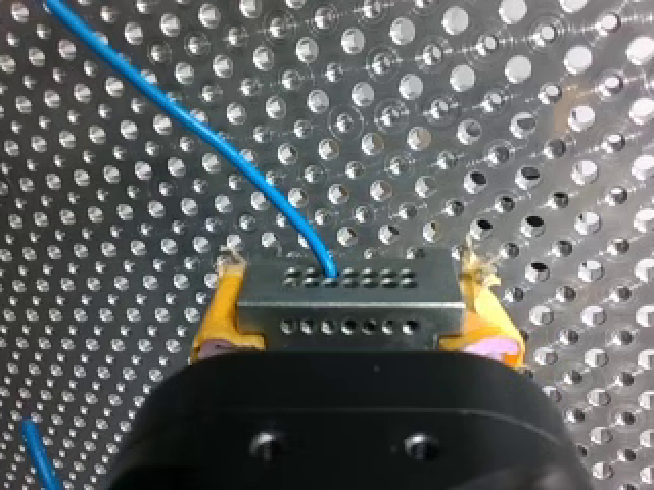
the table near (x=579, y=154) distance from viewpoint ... 8.7 inches
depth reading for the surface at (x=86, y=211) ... 13.0 inches
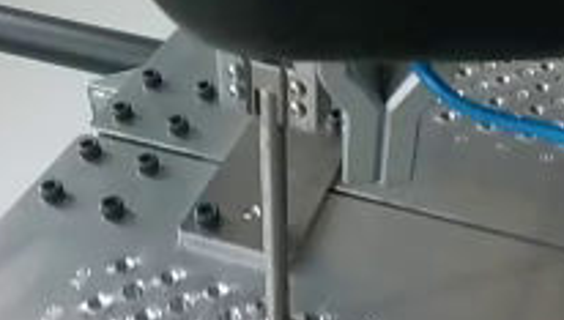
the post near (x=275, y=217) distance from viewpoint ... 10.5 inches
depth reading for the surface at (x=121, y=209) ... 14.1 inches
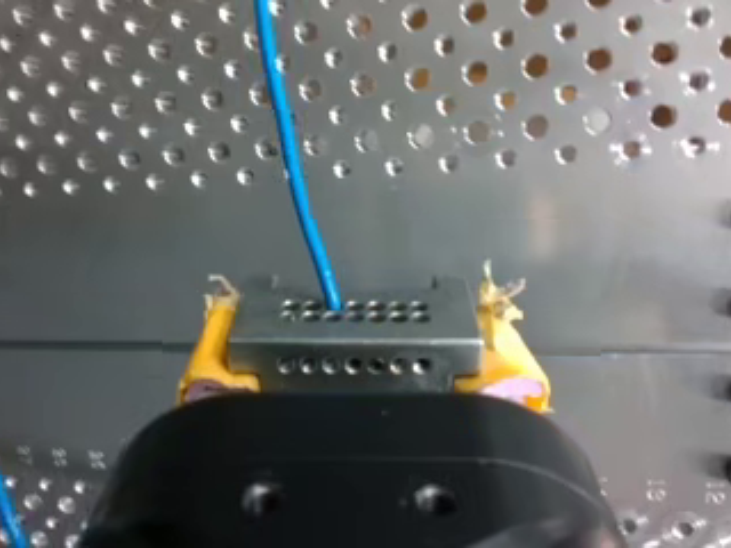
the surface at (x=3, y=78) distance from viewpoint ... 11.2 inches
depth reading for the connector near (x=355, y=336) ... 4.4 inches
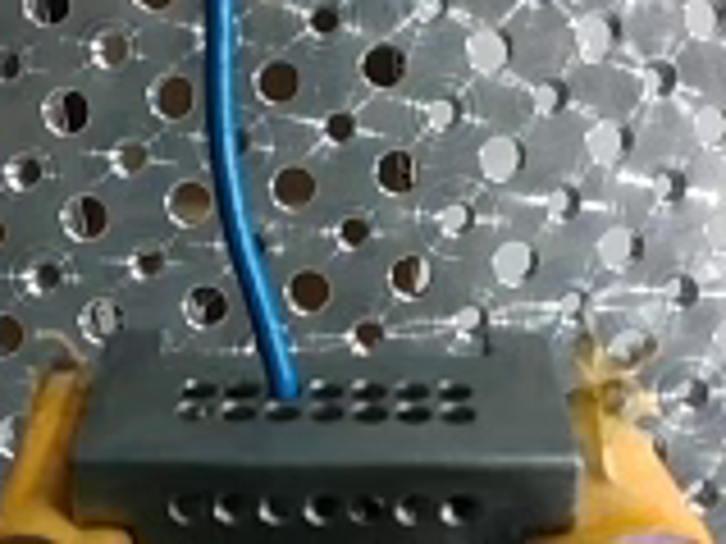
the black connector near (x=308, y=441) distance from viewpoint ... 4.4 inches
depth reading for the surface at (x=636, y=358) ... 10.4 inches
